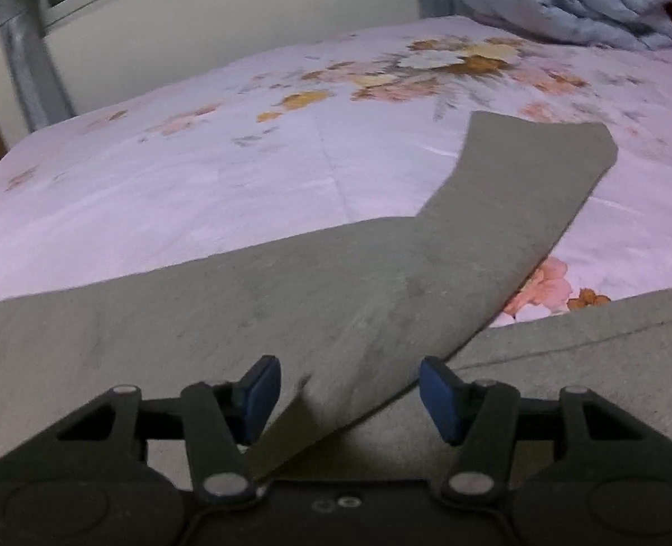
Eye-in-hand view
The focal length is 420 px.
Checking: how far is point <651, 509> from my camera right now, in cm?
4.0 centimetres
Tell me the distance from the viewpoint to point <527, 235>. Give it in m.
0.230 metres
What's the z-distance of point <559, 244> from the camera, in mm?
225 millimetres
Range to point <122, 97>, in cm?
143.4 centimetres
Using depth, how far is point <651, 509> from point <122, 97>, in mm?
1839 millimetres
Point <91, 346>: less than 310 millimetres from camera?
yep
